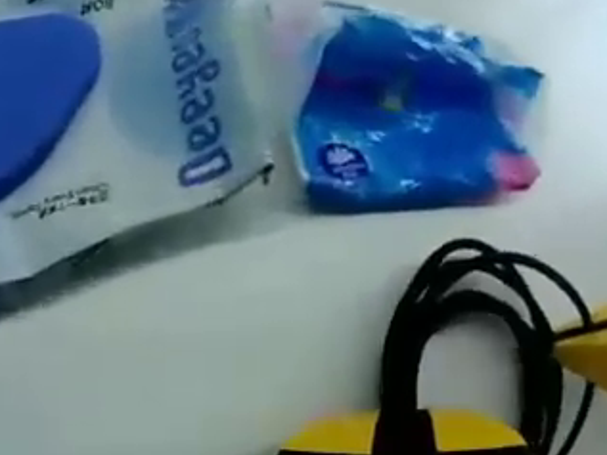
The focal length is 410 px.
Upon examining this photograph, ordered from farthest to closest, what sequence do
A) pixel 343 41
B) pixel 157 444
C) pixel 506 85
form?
pixel 506 85
pixel 343 41
pixel 157 444

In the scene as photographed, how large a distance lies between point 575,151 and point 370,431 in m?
0.257

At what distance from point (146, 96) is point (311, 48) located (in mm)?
55

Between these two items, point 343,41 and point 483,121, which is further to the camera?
point 483,121

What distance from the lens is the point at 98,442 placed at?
94 millimetres

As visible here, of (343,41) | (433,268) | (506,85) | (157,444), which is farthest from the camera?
(506,85)

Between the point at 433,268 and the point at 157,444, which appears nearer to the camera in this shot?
the point at 157,444

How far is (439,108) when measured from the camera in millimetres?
172

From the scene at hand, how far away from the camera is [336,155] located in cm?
14.6

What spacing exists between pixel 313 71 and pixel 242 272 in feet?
0.222

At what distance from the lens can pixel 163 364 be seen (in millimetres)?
110

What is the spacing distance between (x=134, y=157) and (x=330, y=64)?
0.228 feet

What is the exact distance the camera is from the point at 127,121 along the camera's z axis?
117 mm

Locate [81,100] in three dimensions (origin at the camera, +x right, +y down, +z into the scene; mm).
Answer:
(-74, -40, 113)

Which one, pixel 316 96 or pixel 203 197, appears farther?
pixel 316 96

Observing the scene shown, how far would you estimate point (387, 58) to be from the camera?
0.457 ft

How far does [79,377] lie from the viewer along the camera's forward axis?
0.099 metres

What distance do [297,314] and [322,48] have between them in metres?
0.086

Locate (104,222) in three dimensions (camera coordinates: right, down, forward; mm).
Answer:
(-55, -2, 102)

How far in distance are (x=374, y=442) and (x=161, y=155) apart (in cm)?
9.5

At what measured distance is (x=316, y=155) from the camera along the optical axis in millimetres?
141

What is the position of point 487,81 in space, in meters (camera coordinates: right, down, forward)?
(0.086, -0.072, 0.173)

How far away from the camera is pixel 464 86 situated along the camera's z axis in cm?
17.1
